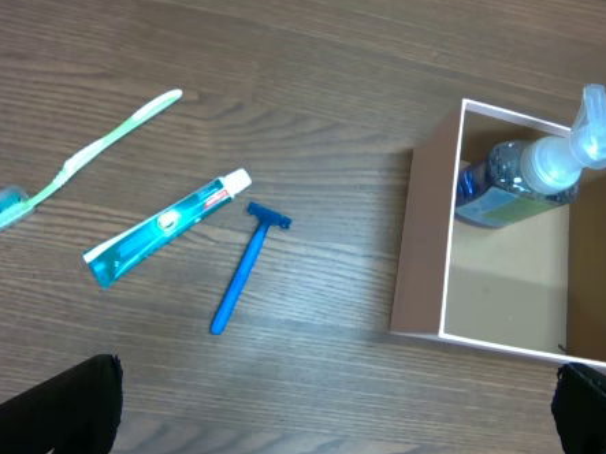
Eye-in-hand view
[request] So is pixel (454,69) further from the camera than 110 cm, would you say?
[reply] no
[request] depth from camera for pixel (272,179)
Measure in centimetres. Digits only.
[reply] 41.2
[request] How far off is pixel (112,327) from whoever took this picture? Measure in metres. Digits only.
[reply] 0.367
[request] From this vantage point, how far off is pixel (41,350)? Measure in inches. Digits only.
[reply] 14.0
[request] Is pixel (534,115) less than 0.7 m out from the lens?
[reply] yes
